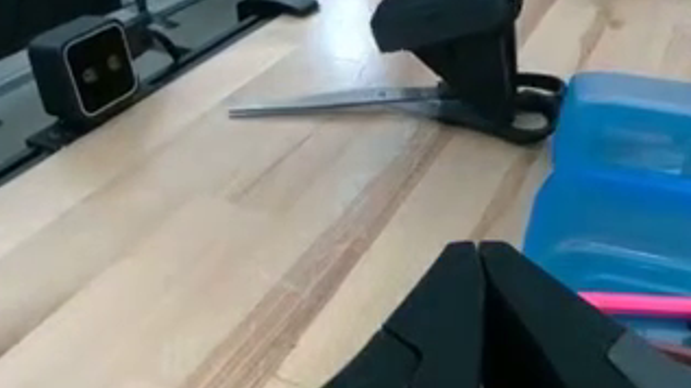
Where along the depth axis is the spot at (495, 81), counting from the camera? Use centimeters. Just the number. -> 35.3
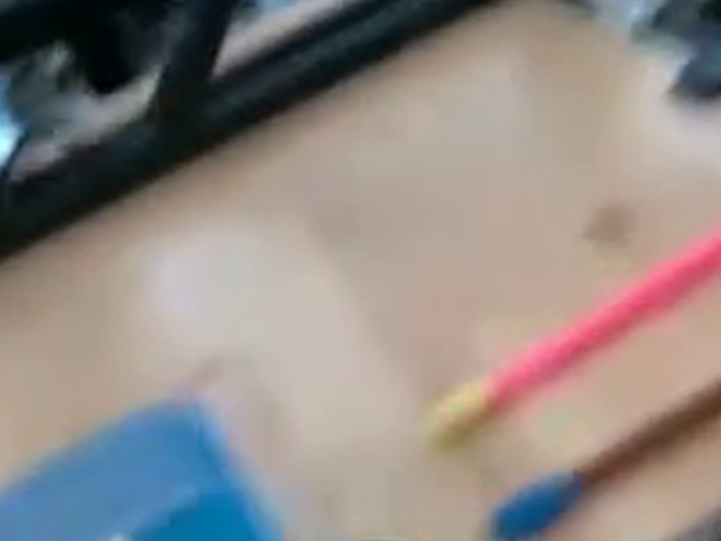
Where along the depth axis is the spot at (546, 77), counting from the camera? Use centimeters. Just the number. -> 60.4
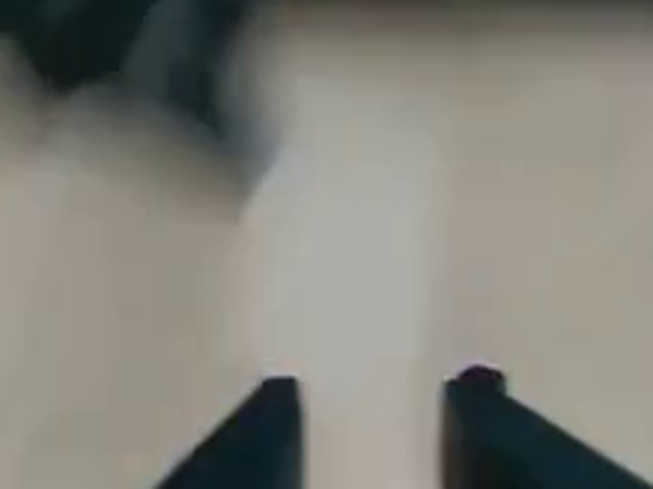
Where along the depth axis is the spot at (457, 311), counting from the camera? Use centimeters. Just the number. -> 34.2
